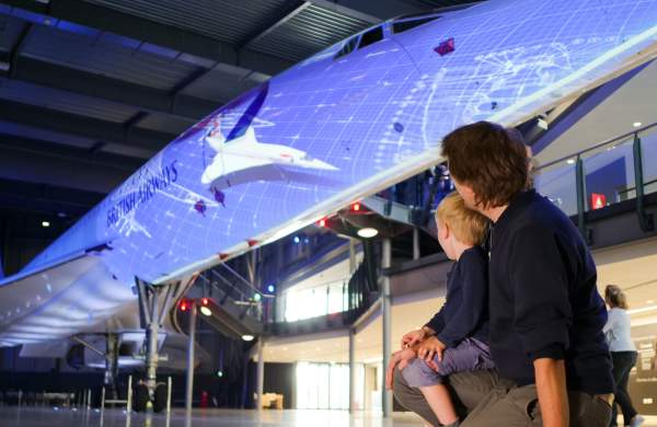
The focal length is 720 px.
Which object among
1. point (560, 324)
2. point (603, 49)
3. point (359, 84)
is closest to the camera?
point (560, 324)

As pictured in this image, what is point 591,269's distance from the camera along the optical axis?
1772 mm

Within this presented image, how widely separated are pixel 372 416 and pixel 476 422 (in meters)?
13.4

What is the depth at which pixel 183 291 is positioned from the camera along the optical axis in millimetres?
10258

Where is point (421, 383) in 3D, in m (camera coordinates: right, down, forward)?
(0.28, 0.52, 2.20)

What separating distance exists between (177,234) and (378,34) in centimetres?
390

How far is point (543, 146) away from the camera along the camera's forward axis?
14.0m

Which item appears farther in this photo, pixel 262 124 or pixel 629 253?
pixel 629 253

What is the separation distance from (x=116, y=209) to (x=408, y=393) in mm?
8579

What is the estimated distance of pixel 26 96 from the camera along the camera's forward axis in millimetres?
16828

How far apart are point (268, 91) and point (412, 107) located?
2.23 metres

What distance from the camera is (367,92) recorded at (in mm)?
5363

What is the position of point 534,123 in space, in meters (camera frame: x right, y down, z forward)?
(3.93, -1.72, 13.65)

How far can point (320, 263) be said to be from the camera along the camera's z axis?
87.8ft

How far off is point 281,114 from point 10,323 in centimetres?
1322

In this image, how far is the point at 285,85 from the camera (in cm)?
659

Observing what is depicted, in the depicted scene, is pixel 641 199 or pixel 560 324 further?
pixel 641 199

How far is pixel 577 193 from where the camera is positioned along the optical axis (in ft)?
31.9

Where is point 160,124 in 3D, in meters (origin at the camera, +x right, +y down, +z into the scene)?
(-4.47, -2.38, 19.06)

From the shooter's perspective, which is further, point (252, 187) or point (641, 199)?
point (641, 199)

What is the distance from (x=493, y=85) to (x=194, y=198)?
171 inches

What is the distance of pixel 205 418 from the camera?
1055 centimetres

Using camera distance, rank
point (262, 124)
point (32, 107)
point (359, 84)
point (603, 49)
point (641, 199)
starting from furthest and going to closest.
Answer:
point (32, 107) > point (641, 199) > point (262, 124) > point (359, 84) > point (603, 49)
